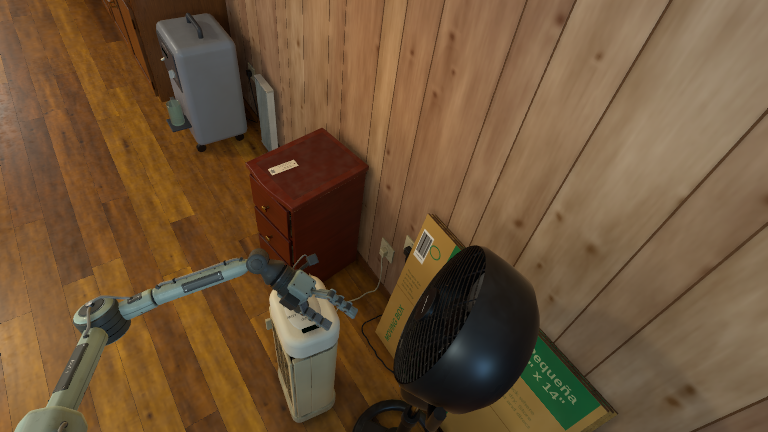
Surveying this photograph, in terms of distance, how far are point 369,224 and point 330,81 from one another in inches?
23.58

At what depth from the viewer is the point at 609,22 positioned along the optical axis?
757 mm

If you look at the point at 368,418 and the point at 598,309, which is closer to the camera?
the point at 598,309

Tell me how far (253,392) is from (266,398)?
5.6 cm

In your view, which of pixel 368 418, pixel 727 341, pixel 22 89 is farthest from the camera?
pixel 22 89

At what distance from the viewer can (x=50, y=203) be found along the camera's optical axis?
84.74 inches

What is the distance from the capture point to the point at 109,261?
1985 mm

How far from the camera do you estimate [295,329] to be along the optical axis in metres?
1.202

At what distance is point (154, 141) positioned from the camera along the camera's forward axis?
2.511 m

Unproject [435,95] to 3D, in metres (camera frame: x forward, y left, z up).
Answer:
(1.214, -0.140, 0.328)

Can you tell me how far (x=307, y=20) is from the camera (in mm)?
1683

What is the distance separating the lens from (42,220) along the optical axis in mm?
2084

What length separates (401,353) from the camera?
0.952m

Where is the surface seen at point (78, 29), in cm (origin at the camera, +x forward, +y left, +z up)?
(315.7, 216.3, 132.0)

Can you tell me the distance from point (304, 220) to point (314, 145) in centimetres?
30.8

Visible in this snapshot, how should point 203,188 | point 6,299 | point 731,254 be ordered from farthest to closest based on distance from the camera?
point 203,188
point 6,299
point 731,254

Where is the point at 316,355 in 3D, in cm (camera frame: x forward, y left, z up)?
(127.0, 19.2, -39.7)

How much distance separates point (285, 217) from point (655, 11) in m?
1.202

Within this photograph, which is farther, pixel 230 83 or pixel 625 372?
pixel 230 83

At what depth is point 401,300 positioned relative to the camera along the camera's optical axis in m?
1.682

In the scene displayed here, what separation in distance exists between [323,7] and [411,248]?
0.901 m

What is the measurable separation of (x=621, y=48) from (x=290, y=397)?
140.9cm
